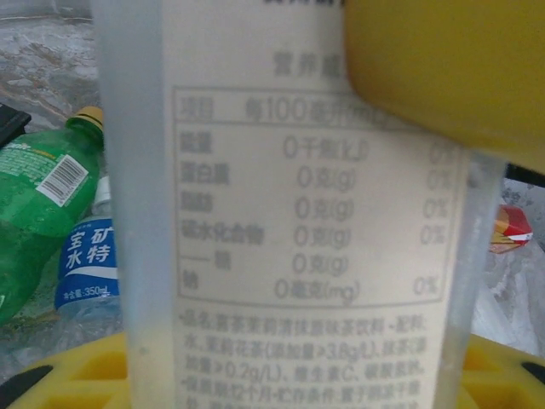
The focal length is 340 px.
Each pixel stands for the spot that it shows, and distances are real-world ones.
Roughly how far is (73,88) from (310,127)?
0.331m

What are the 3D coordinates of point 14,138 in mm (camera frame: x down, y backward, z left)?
(-44, -219, 174)

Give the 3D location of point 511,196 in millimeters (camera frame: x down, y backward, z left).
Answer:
(-15, -569, -404)

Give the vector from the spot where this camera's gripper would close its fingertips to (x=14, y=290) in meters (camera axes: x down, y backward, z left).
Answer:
(0.010, -0.082, 0.140)

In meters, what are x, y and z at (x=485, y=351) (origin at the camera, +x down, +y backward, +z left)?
(0.029, -0.065, -0.041)

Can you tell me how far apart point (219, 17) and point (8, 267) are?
18.9 cm

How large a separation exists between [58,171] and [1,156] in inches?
1.29

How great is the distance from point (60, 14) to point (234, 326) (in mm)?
410

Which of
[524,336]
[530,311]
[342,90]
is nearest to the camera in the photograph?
[342,90]

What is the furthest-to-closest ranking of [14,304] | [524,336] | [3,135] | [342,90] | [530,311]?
[530,311] → [524,336] → [3,135] → [14,304] → [342,90]

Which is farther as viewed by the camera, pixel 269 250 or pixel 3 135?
pixel 3 135

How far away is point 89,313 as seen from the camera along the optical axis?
6.83 inches

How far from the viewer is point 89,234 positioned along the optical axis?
19.2cm

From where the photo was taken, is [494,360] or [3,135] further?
[3,135]

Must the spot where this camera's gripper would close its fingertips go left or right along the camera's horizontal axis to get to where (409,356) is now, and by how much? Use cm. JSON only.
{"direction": "right", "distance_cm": 1.9}

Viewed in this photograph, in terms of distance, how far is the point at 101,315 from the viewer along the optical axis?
0.175 metres

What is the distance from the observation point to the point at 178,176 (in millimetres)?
48

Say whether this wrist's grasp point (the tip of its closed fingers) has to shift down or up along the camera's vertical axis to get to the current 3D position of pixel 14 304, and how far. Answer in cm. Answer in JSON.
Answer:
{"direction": "down", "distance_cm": 1.9}

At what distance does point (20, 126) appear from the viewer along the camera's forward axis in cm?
22.1

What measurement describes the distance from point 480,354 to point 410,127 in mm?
49

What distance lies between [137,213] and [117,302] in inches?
6.02

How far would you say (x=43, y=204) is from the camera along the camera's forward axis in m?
0.189

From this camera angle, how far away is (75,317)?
0.174 m

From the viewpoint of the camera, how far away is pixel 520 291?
1.460ft

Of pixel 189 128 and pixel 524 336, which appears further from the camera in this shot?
pixel 524 336

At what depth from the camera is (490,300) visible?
16.04 inches

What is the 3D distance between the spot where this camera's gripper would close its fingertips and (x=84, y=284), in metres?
0.136
